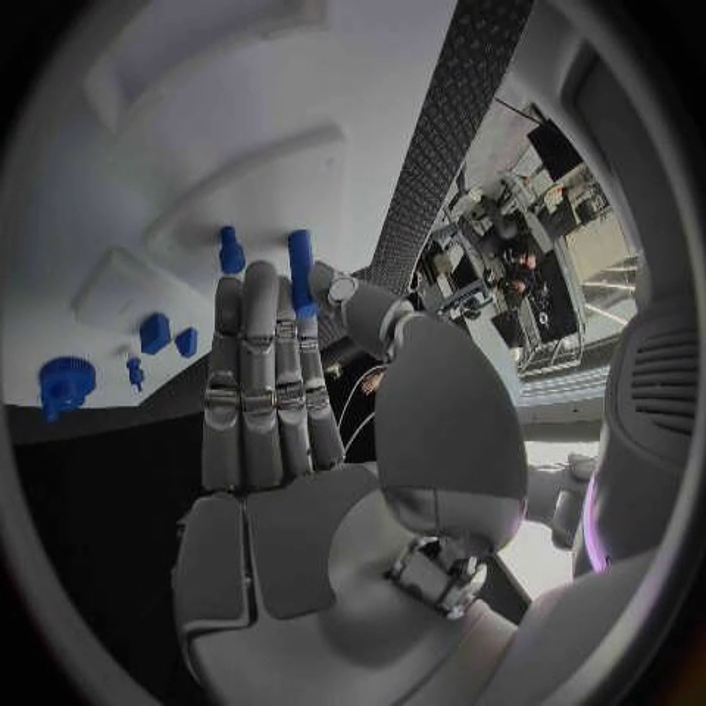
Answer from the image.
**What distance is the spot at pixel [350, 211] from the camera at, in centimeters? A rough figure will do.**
About 13 centimeters.

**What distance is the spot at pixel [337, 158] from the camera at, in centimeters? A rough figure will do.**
About 9 centimeters.

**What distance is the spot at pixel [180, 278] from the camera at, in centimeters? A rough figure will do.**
About 10 centimeters.

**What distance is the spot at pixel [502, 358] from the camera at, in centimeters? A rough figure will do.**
About 294 centimeters.

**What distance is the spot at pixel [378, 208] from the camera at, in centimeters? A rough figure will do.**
About 15 centimeters.

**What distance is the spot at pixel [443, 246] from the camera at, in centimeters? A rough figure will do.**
About 116 centimeters.

